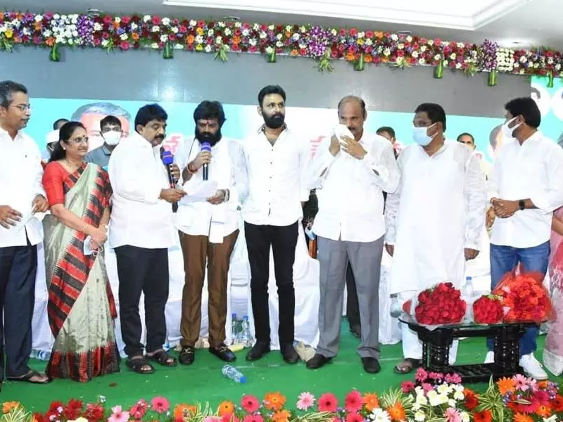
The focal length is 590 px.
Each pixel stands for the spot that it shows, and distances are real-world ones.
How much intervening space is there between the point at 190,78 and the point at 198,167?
3541 millimetres

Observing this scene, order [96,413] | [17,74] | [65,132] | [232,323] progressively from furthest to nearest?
[17,74] > [232,323] > [65,132] > [96,413]

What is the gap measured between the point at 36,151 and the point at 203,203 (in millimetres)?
1060

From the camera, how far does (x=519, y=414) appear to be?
8.23 feet

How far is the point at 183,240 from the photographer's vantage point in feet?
12.9

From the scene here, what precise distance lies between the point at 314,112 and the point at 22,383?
493 cm

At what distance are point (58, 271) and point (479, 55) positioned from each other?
19.7ft

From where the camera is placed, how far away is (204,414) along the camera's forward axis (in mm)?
2465

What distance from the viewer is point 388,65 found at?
7.51 m

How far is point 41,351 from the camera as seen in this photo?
409cm

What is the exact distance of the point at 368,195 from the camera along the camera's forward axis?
3713 mm

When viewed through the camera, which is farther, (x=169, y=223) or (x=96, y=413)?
(x=169, y=223)

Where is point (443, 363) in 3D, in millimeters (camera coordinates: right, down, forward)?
(924, 876, 3372)

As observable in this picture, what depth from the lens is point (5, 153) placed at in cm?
325

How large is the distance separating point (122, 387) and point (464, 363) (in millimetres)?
2311

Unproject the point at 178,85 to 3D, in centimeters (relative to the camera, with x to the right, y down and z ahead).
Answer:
(-121, -148, 692)

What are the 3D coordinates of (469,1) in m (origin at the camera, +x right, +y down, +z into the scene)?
(1.99, -2.23, 6.24)

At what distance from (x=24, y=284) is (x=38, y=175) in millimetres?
640

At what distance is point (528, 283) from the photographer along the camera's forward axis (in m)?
3.39

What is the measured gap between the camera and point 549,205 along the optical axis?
12.0ft

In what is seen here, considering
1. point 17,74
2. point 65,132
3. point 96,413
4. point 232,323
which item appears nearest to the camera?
point 96,413

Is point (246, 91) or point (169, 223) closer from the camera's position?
point (169, 223)

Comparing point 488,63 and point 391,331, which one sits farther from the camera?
point 488,63
